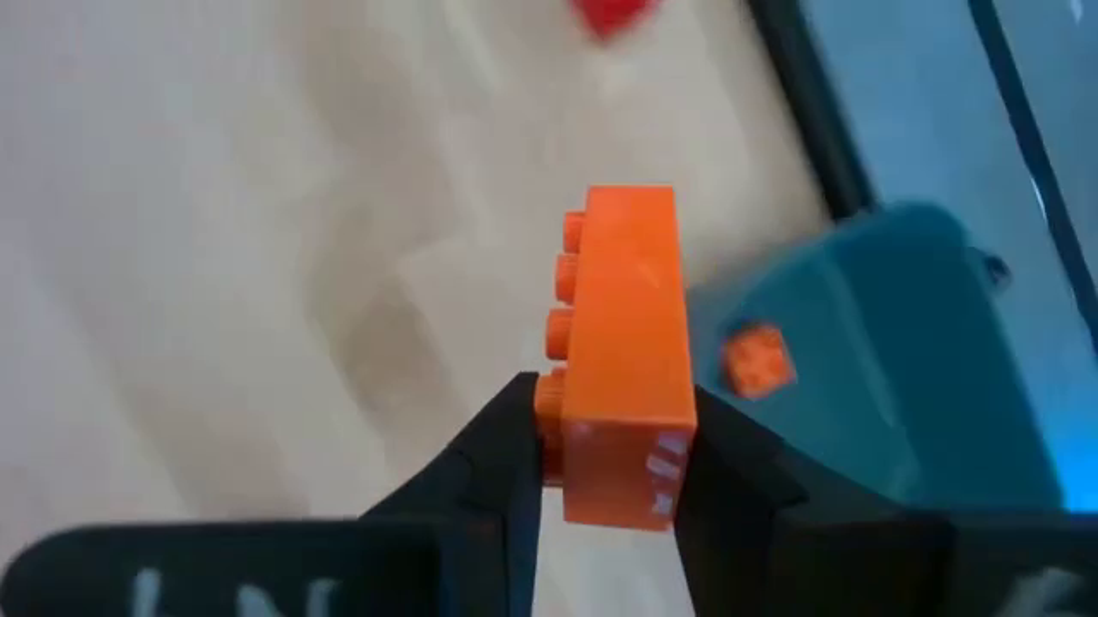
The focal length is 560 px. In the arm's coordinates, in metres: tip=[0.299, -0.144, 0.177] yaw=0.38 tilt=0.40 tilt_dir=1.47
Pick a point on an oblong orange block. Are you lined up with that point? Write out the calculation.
Oblong orange block: pixel (621, 377)
Spot straight below the gripper: (598, 402)
Error right in the image ~ -0.005 m (as if seen from straight overhead; perspective puts the point's pixel right of the landing spot)
Error up in the image ~ 0.009 m
Image right, in the arm's axes = (cos(yaw), sin(yaw)) = (cos(0.38), sin(0.38)) = (0.929, 0.371)
Image up, in the arm's axes = (-sin(yaw), cos(yaw)) = (-0.371, 0.929)
Move = error right * image right + error up * image up = -0.005 * (0.929, 0.371) + 0.009 * (-0.371, 0.929) = (-0.008, 0.007) m
Goal = tip + move = (0.299, -0.144) + (-0.008, 0.007) = (0.291, -0.137) m
Distance to move = sqrt((-0.008)**2 + 0.007**2) = 0.011 m
Lined up (within 0.02 m)? 0.011 < 0.02, so yes
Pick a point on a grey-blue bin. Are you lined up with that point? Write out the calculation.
Grey-blue bin: pixel (892, 343)
Spot straight below the gripper: (598, 402)
Error right in the image ~ 0.236 m
Error up in the image ~ -0.004 m
Image right, in the arm's axes = (cos(yaw), sin(yaw)) = (cos(0.38), sin(0.38)) = (0.929, 0.371)
Image up, in the arm's axes = (-sin(yaw), cos(yaw)) = (-0.371, 0.929)
Move = error right * image right + error up * image up = 0.236 * (0.929, 0.371) + (-0.004) * (-0.371, 0.929) = (0.221, 0.084) m
Goal = tip + move = (0.299, -0.144) + (0.221, 0.084) = (0.520, -0.060) m
Distance to move = sqrt(0.221**2 + 0.084**2) = 0.236 m
Lined up (within 0.02 m)? 0.236 >= 0.02, so no
